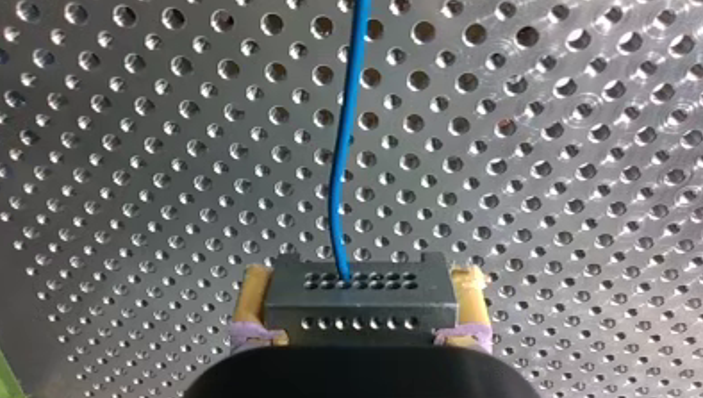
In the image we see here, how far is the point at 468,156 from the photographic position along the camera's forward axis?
243 mm

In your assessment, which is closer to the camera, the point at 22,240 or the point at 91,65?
the point at 91,65

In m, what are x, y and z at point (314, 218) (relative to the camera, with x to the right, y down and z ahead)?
(-0.018, 0.010, 0.270)

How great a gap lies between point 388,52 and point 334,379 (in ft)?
0.536

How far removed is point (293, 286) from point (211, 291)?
20.8 centimetres

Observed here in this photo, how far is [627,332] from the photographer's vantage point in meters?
0.304

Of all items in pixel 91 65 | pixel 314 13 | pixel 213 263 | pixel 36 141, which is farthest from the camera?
pixel 213 263

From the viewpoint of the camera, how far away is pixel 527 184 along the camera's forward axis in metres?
0.250

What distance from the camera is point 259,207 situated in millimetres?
269

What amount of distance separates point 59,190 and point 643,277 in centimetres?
30.1

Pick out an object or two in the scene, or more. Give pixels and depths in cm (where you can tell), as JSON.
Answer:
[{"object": "perforated desk", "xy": [554, 157], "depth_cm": 24.1}, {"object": "blue cable", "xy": [343, 147]}, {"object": "connector", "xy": [354, 309], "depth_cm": 10.7}]

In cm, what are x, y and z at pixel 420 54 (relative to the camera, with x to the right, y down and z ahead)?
(2.8, -5.8, 21.7)

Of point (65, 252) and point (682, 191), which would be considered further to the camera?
point (65, 252)

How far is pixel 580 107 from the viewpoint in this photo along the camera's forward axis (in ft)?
0.749

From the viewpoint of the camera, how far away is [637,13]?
0.663 ft

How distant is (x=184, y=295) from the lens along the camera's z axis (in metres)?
0.312

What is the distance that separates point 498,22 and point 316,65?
7.4cm

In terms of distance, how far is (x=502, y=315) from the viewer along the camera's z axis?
30.7 centimetres
